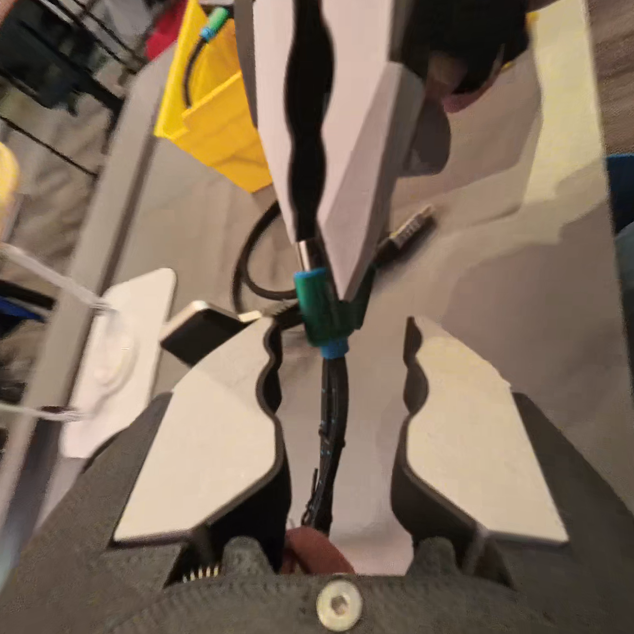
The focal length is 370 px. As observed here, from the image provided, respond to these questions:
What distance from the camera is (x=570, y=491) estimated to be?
61 mm

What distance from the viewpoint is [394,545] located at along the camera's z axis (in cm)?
19.8

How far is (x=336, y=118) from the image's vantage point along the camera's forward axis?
0.360 ft

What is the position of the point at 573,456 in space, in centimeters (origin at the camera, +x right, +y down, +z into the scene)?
(5.2, 2.8, 6.8)

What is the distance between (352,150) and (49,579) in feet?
0.365

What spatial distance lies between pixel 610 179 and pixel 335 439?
785 mm

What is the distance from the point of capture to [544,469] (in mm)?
66

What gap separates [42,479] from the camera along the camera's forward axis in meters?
0.476

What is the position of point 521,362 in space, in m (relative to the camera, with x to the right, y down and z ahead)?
(0.116, 0.026, 0.195)

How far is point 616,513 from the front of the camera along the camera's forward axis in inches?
2.24

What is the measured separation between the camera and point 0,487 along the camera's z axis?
544mm

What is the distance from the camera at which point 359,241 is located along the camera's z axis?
4.53 inches

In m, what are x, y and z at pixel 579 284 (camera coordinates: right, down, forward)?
(0.146, -0.017, 0.193)

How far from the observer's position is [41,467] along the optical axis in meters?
0.489
